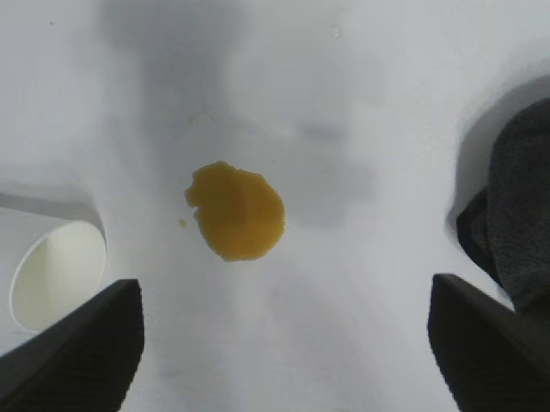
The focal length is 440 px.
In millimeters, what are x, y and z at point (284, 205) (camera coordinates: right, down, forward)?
(4, 5, 253)

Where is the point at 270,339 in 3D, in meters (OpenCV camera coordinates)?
(-0.004, 0.085, 0.262)

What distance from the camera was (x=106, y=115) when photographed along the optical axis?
0.927ft

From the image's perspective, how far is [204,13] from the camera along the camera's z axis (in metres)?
0.26

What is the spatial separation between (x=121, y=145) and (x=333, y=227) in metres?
0.14

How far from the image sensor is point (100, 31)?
10.99 inches

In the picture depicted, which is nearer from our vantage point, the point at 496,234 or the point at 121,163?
the point at 496,234

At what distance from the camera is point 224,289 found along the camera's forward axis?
26.8 centimetres

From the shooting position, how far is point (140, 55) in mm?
273

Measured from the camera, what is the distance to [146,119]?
275 mm

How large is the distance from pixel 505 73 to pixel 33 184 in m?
0.29

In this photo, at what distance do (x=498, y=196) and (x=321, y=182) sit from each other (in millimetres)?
88

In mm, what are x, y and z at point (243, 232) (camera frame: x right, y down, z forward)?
(-20, 21, 259)

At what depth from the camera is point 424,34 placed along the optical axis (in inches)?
8.82

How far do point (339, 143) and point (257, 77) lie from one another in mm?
61

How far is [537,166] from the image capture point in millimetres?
187

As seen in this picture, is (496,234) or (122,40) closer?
(496,234)

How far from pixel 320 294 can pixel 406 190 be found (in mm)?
76

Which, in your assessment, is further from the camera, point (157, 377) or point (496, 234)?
point (157, 377)

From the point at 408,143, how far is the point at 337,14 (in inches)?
3.09

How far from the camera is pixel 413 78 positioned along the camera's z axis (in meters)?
0.23
